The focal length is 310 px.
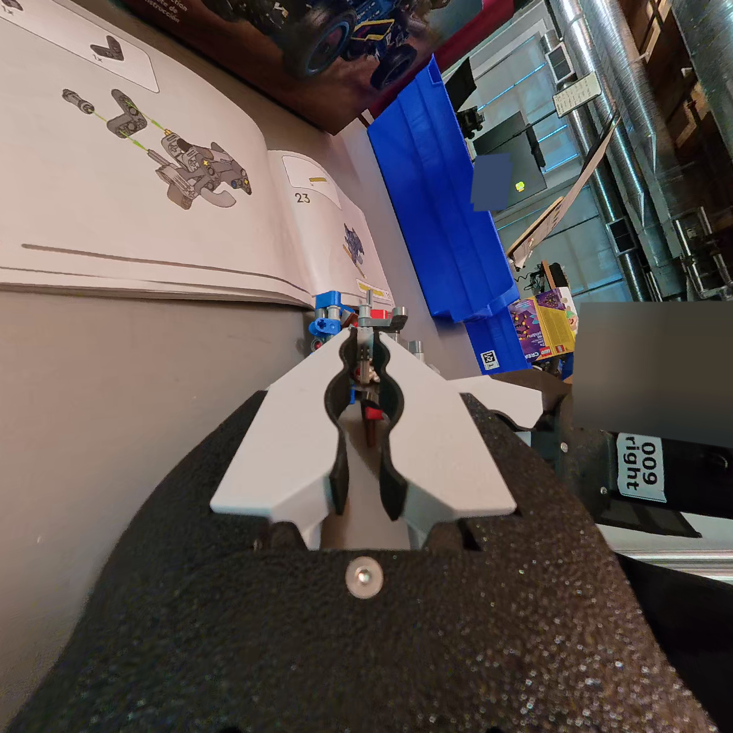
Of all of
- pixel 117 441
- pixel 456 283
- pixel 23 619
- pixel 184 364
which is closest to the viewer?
pixel 23 619

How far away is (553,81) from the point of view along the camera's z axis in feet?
16.390

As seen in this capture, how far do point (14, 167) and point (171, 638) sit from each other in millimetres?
120

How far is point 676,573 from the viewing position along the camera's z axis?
238 millimetres

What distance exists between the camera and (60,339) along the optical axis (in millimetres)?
83

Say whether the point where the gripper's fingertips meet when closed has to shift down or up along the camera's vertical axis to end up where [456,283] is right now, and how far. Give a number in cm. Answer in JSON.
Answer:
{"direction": "up", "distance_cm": 8.7}

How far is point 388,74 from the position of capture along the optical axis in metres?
0.240

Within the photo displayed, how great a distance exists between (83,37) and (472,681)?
0.200 m

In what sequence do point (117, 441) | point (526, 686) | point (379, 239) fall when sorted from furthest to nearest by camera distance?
point (379, 239) > point (117, 441) > point (526, 686)

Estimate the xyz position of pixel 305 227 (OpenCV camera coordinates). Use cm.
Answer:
(-3.8, -8.6, 19.1)

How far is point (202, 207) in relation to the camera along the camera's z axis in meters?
0.122

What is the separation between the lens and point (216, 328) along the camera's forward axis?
125mm

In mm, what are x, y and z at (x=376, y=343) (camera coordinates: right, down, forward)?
(4, -9, 124)

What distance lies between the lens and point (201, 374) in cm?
11.3

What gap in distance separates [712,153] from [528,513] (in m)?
5.824

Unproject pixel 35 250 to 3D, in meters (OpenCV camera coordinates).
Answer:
(-0.087, -0.030, 0.080)

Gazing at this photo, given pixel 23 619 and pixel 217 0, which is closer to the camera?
pixel 23 619

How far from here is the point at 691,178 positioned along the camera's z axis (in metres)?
3.983

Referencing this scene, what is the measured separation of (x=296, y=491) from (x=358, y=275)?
191 mm

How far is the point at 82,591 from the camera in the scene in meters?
0.072

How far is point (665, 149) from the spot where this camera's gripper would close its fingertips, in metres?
6.266

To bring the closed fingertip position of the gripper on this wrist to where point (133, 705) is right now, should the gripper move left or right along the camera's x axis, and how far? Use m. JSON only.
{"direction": "left", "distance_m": 0.029}

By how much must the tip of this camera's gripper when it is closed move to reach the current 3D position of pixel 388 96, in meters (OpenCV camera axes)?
(0.030, -0.367, 0.282)

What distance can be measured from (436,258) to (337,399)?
334 mm

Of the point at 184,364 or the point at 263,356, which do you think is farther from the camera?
the point at 263,356

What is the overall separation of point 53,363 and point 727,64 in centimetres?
429.7

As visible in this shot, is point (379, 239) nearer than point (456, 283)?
Yes
